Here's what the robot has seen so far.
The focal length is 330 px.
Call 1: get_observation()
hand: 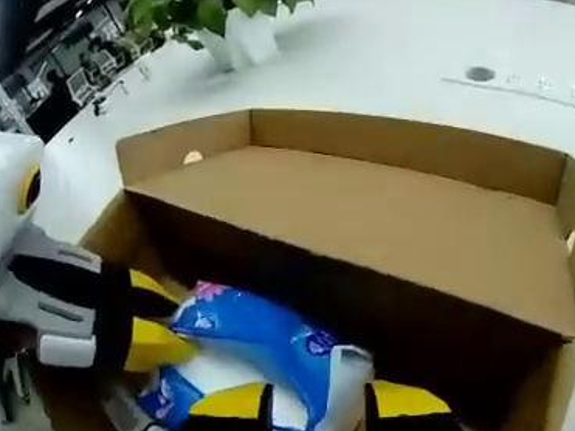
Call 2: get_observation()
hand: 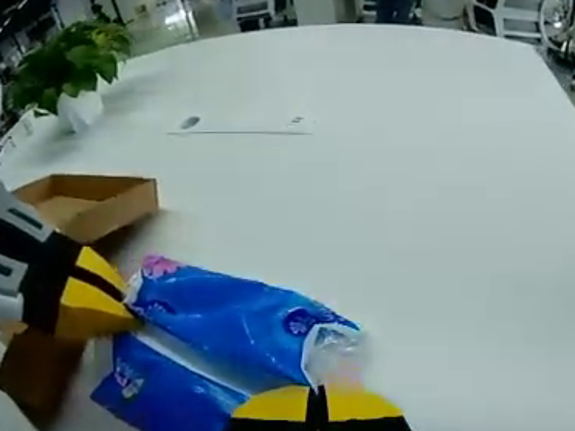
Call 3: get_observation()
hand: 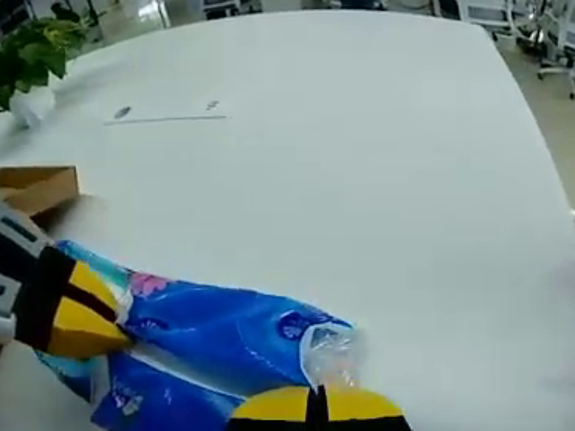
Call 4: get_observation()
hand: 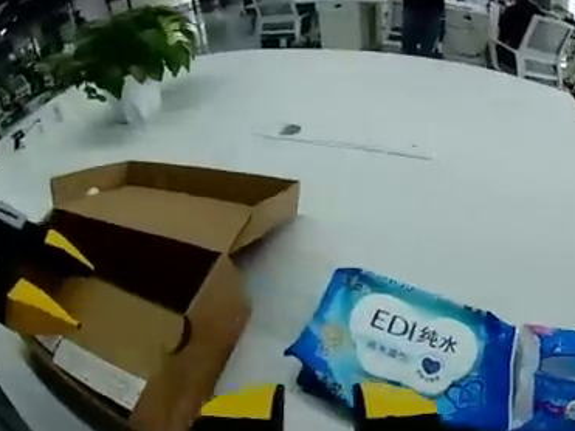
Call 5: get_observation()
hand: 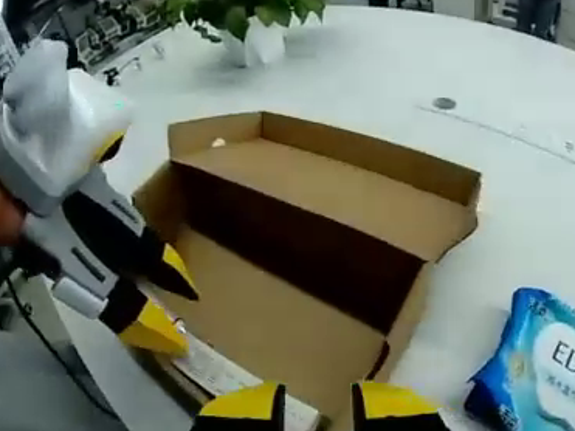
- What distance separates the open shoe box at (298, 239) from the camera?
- Around 279 mm.
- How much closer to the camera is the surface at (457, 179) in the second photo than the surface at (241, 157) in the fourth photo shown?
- 191 mm.
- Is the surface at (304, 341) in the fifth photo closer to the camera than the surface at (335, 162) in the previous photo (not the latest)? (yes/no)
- Yes.
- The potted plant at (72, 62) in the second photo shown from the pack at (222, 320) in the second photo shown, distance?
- Around 806 mm.
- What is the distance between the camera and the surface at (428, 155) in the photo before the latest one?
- Around 471 mm.
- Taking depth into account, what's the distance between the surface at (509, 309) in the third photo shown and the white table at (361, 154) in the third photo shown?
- Around 222 mm.
